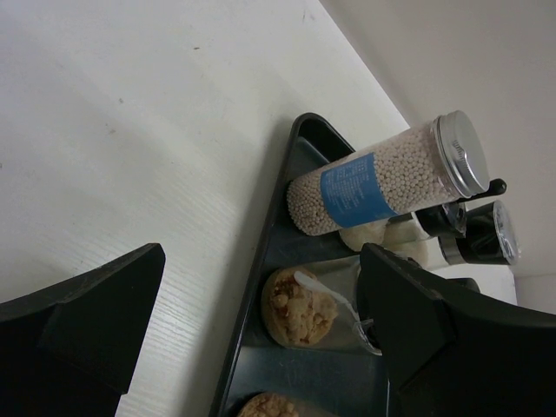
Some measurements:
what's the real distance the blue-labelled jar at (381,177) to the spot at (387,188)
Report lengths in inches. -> 0.3 in
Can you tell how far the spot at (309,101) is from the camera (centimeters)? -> 37.7 cm
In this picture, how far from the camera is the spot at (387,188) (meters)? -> 0.240 m
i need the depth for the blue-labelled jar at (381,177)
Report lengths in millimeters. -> 241 mm
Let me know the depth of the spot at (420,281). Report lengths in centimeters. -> 9.3 cm
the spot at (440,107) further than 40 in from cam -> Nope
